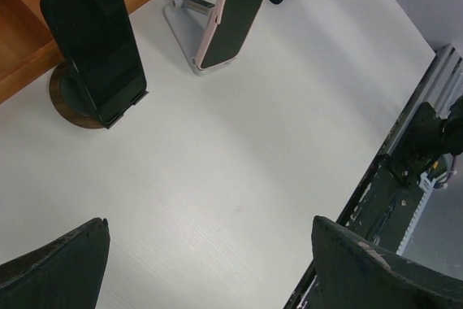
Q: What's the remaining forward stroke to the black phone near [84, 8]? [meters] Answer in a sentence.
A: Projected onto the approach axis, the distance from the fingertips to the black phone near [84, 8] comes to 0.217 m.
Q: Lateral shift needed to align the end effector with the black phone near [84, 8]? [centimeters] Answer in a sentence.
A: For the fingers to line up with the black phone near [84, 8], the hand should shift 10.4 cm left.
